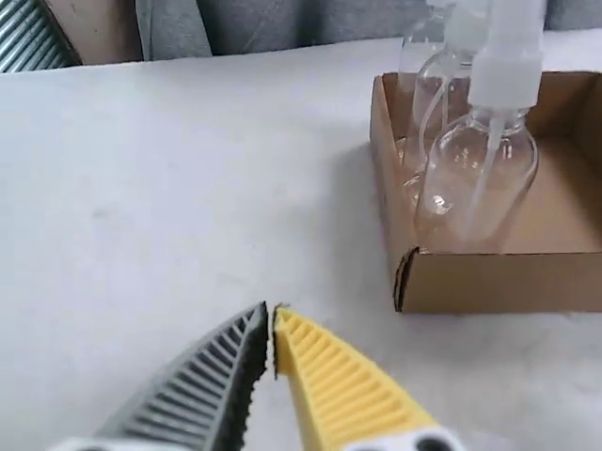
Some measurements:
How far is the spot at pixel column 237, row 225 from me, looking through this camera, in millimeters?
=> 322 millimeters.
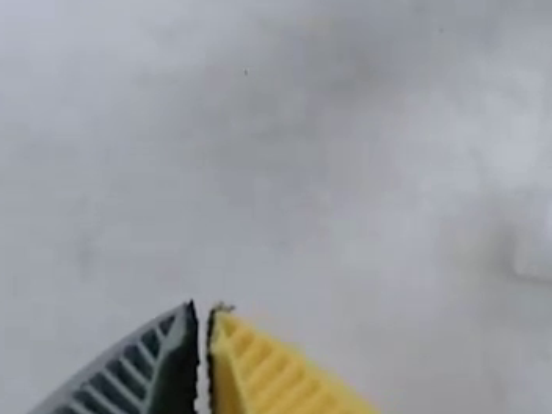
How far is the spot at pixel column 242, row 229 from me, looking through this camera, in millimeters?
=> 195 millimeters.
